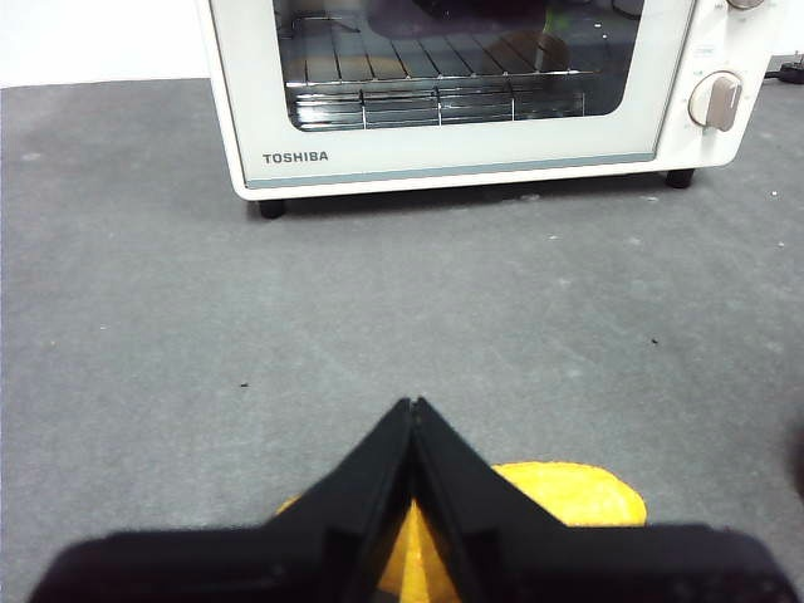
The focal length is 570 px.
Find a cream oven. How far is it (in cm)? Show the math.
Location: (604, 78)
Endpoints: (217, 108), (751, 108)
Size in pixels = 751 - 217 = 534 px
Real size ≈ 35.7 cm
Distance from the camera = focal length * real size / size in pixels = 570 * 35.7 / 534 = 38.1 cm
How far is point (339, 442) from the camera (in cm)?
26.0
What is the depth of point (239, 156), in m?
0.366
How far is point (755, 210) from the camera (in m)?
0.428
